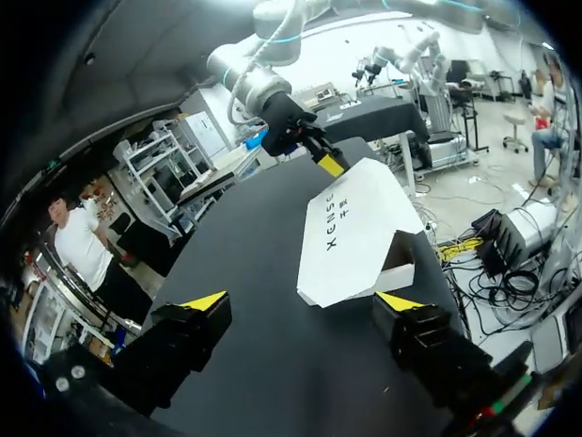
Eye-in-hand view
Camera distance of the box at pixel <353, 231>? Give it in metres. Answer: 0.22 m.
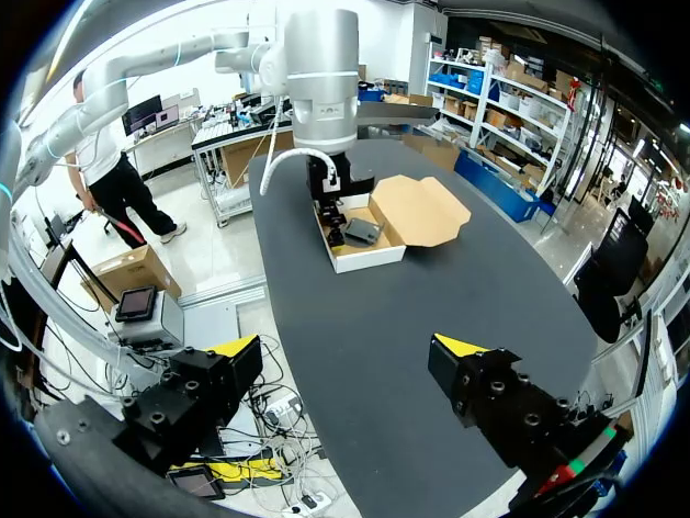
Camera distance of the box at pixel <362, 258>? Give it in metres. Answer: 0.43 m.
